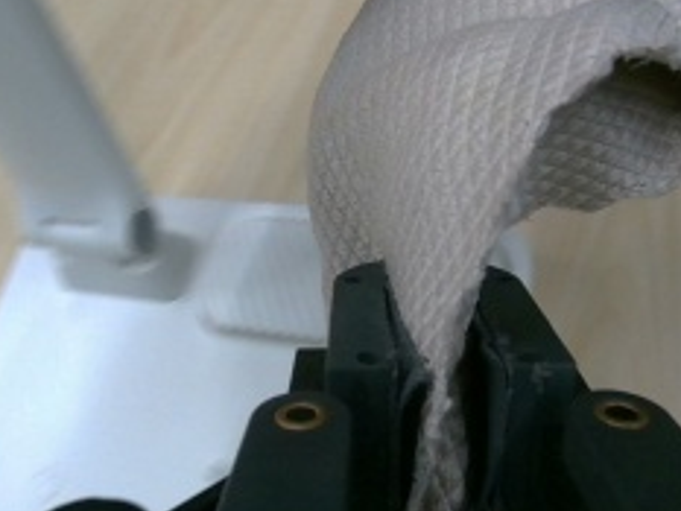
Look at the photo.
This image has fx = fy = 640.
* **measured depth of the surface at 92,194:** 171 millimeters.
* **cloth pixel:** 480,106
